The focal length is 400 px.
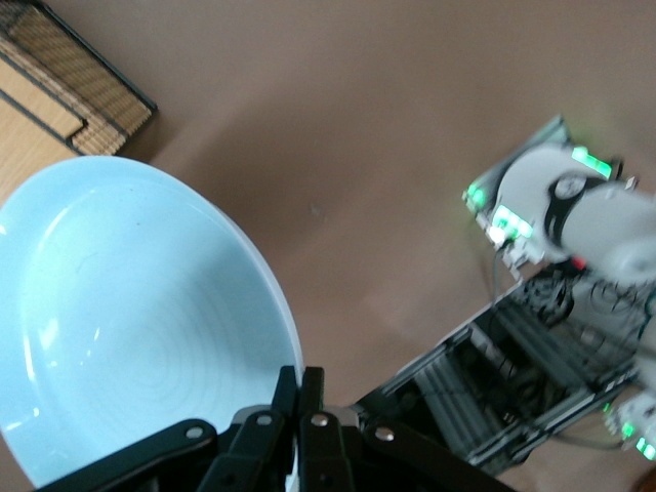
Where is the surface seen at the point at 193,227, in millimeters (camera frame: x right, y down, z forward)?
(-52, -8, 151)

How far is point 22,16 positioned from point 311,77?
0.313m

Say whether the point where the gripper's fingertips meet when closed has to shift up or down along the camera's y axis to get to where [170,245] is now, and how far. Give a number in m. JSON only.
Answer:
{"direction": "up", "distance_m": 0.061}

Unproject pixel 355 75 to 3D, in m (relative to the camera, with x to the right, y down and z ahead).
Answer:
(0.033, -0.233, 0.535)

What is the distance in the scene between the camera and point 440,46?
53.9 cm

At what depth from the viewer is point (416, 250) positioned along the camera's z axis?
70.3 centimetres

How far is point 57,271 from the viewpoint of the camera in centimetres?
16.4

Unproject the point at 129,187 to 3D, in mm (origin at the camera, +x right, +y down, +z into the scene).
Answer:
(-77, -23, 151)

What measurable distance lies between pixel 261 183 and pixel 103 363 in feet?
1.443

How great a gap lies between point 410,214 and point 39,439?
57.1 centimetres

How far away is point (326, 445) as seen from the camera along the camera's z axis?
0.343 ft

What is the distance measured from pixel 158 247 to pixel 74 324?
5.5 centimetres

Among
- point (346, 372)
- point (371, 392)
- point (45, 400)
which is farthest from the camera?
point (371, 392)

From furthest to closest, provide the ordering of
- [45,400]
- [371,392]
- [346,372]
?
[371,392]
[346,372]
[45,400]

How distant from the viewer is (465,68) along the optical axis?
562mm

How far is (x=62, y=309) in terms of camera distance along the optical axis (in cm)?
16.8

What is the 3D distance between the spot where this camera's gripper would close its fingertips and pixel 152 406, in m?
0.066

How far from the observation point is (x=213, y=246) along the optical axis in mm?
152

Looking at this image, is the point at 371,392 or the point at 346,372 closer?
the point at 346,372

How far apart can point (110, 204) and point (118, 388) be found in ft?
0.260

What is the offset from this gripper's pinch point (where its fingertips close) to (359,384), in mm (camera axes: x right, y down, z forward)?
(72, 234, 685)

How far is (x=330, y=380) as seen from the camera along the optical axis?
823 millimetres

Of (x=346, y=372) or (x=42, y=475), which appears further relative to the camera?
(x=346, y=372)

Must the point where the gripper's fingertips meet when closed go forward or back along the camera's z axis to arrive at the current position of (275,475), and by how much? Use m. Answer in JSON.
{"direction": "back", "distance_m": 0.057}

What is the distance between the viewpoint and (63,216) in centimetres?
15.9

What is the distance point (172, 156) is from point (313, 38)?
242mm
